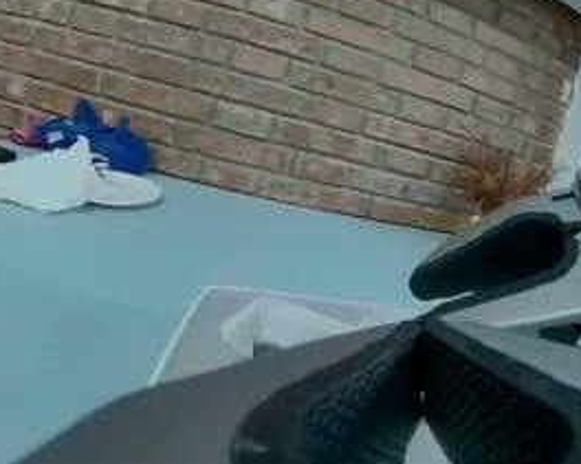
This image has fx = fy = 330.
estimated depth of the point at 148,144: 69.1 cm
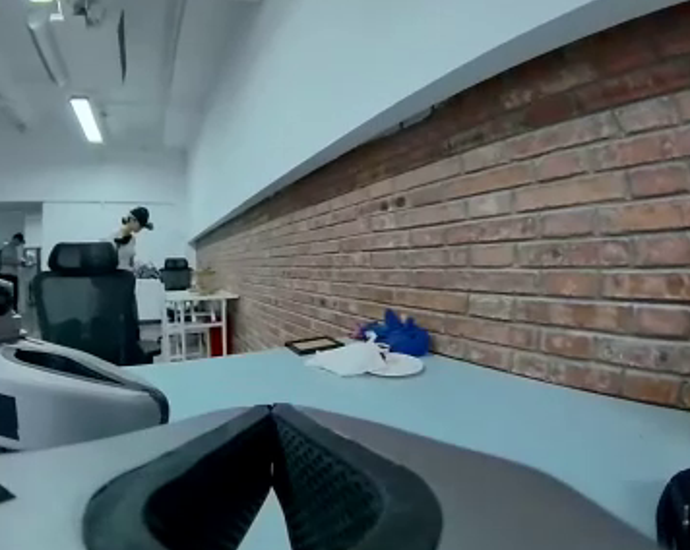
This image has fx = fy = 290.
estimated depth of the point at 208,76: 254.8 cm
